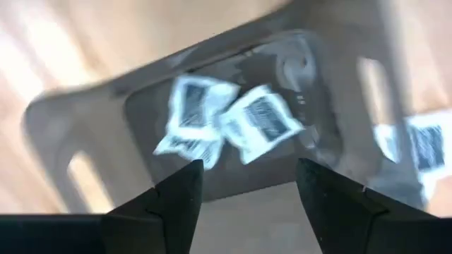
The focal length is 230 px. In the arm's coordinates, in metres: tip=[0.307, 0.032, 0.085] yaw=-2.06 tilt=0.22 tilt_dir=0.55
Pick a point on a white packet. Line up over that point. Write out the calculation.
White packet: at (258, 123)
Spot straight below the gripper: (259, 129)
Gap right in the picture: about -0.001 m
Gap up in the picture: about 0.005 m
Picture right, in the arm's axes = (cos(yaw), sin(yaw)) = (cos(-2.06), sin(-2.06)) = (-0.470, -0.883)
Picture up, in the arm's axes = (-sin(yaw), cos(yaw)) = (0.883, -0.470)
Move = gap right * picture right + gap up * picture up = -0.001 * (-0.470, -0.883) + 0.005 * (0.883, -0.470) = (0.005, -0.001) m
Goal = tip + move = (0.307, 0.032) + (0.005, -0.001) = (0.312, 0.031) m
Length of the move = sqrt(0.005^2 + (-0.001)^2) = 0.005 m
Already lined up (within 0.02 m)? 0.005 < 0.02, so yes
